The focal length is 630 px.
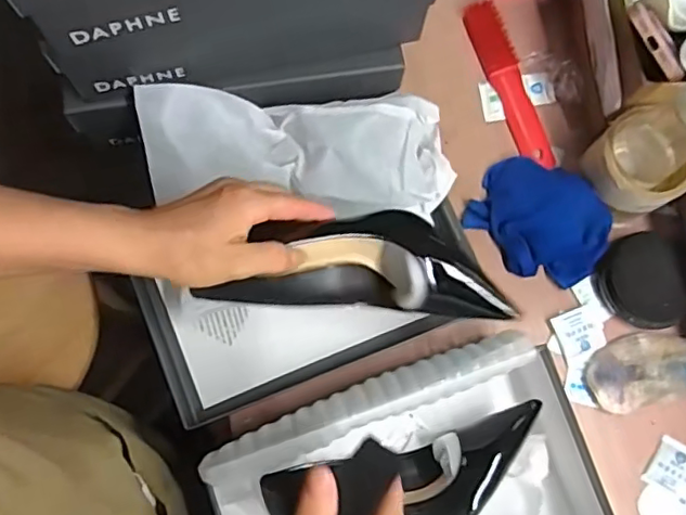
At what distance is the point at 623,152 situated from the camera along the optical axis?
61.4cm

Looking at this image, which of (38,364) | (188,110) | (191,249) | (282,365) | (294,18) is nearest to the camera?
(191,249)

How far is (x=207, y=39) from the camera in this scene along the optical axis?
1.600 feet

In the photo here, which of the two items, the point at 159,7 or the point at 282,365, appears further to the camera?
the point at 282,365

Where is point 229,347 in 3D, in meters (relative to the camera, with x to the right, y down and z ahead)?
(-0.108, 0.086, 0.597)

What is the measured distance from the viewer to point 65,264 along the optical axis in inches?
16.02

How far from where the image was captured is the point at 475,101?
67.1cm

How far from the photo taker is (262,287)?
1.599ft

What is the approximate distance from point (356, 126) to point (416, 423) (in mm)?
270

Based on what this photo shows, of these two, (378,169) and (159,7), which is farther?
(378,169)

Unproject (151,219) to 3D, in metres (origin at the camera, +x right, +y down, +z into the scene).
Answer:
(-0.128, -0.025, 0.425)

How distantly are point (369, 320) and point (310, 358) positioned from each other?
6.7 cm

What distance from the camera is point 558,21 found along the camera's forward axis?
705 millimetres

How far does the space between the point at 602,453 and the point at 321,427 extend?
278 millimetres

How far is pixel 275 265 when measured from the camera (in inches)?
17.14

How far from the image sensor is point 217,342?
59.6 centimetres

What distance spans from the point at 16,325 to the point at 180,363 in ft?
0.77

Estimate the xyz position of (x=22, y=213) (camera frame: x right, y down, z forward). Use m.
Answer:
(-0.198, -0.027, 0.394)

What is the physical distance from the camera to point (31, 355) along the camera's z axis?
27.20 inches

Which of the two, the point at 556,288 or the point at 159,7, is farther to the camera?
the point at 556,288

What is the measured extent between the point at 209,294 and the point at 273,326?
159mm

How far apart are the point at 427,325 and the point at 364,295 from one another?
0.379ft

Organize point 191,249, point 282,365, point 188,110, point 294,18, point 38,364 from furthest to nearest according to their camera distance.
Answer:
1. point 38,364
2. point 282,365
3. point 188,110
4. point 294,18
5. point 191,249
